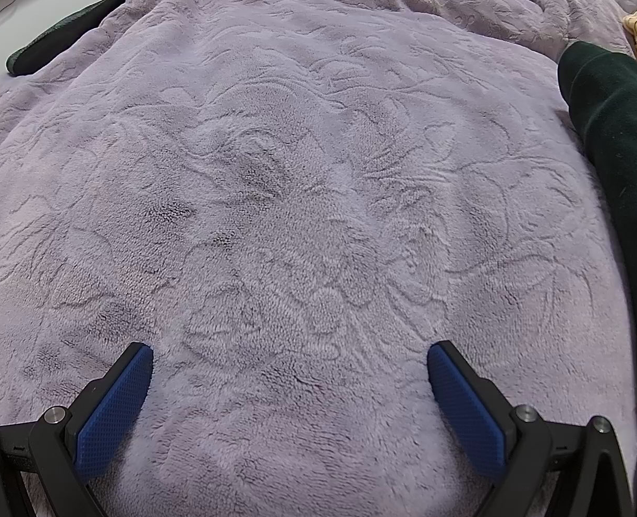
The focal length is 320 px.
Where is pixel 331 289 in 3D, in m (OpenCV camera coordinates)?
(0.004, 0.010, 0.103)

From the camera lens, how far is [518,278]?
0.099 metres

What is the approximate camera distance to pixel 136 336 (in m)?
0.095

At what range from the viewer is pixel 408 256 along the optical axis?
0.347 ft

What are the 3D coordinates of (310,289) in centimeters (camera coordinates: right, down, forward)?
(-0.3, 1.0, 10.3)

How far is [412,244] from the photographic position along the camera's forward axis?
107mm

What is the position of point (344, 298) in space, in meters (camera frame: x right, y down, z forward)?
(0.008, 0.013, 0.102)

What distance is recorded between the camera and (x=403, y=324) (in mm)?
102

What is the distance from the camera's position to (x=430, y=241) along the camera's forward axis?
0.107 meters

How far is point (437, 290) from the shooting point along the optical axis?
10.3 cm

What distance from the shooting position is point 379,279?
105mm

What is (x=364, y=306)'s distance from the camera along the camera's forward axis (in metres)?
0.102
